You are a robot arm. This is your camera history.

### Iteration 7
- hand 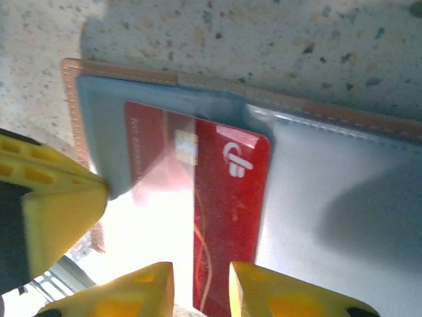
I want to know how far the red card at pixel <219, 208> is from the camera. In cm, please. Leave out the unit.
10.0

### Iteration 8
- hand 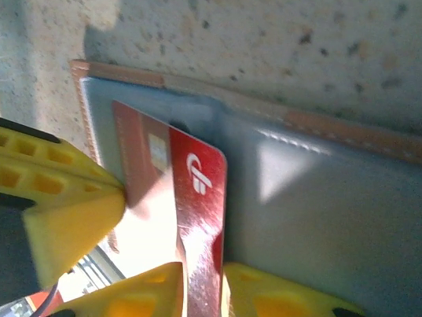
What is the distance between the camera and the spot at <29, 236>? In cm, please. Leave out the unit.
8.9
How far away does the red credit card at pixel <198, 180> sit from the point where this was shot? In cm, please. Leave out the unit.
8.1
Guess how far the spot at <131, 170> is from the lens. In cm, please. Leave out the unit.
11.0

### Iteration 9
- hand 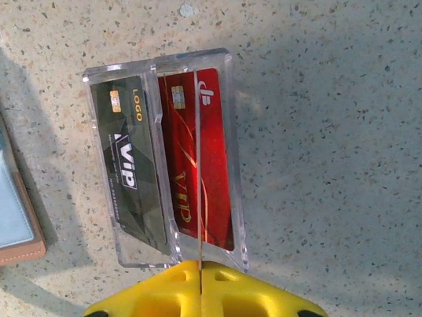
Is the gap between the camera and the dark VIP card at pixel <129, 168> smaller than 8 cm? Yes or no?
no

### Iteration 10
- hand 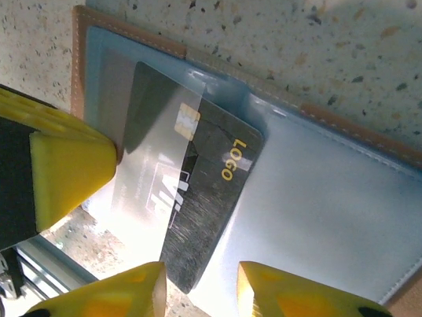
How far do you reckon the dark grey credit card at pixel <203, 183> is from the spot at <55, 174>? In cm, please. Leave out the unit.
5.0
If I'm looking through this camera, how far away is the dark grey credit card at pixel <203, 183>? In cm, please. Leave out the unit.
10.8
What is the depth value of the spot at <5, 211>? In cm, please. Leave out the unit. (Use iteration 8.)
8.3

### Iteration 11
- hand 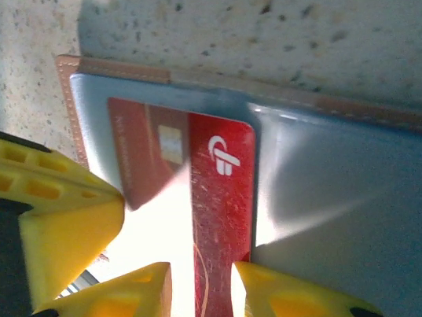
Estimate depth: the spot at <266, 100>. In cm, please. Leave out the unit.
7.3
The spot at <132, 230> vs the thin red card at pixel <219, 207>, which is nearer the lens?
thin red card at pixel <219, 207>
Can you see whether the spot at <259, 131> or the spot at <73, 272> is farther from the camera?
spot at <73, 272>
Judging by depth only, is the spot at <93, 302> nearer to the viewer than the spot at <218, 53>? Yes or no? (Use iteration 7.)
yes
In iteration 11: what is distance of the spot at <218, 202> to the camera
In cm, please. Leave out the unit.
8.9
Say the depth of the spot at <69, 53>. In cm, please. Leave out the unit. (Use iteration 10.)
14.2
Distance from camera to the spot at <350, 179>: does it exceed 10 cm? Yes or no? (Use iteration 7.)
no
